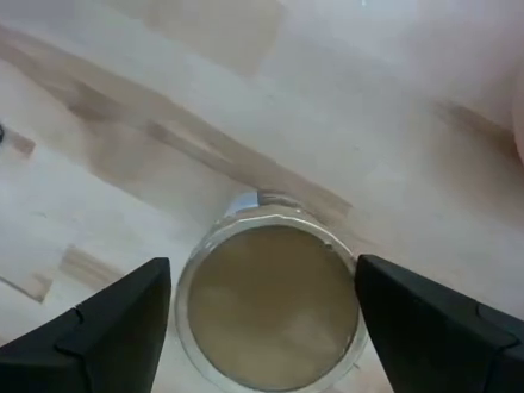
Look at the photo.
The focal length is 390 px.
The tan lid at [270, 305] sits 1.1 cm from the gripper's fingertips.
